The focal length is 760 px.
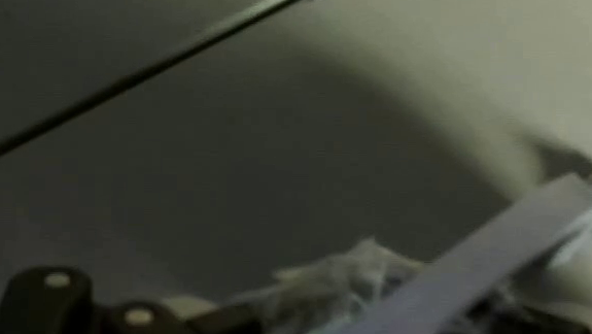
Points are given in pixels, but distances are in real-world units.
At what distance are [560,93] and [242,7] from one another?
0.283ft

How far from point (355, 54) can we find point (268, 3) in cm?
2.9

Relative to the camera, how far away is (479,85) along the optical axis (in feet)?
0.671

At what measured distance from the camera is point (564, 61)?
211 mm

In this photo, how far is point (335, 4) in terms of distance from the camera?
217mm

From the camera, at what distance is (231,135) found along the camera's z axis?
189 millimetres

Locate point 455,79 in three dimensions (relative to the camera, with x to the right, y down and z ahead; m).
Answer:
(0.041, -0.022, 0.205)

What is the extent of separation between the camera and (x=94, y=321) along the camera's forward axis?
0.393 feet

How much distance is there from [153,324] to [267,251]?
61 mm

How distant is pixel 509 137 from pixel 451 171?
1.9 centimetres

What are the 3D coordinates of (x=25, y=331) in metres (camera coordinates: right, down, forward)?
(-0.039, 0.024, 0.105)

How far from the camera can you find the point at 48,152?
18.1 centimetres

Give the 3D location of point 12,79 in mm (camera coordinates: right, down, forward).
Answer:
(-74, -23, 192)

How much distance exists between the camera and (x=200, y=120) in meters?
0.190

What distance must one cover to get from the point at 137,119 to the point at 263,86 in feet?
0.112

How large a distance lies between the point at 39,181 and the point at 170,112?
3.7cm

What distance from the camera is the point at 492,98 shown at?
202 millimetres

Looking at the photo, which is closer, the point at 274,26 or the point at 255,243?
the point at 255,243

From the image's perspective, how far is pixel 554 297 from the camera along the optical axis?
0.170 meters
